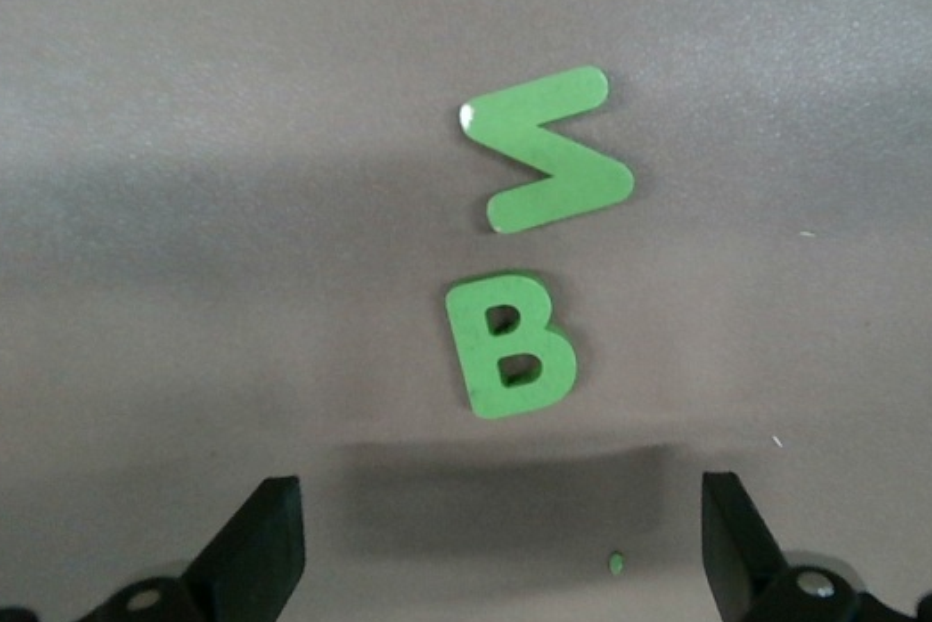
the green zigzag letter at <549, 147> lateral offset from jaws: 1cm right
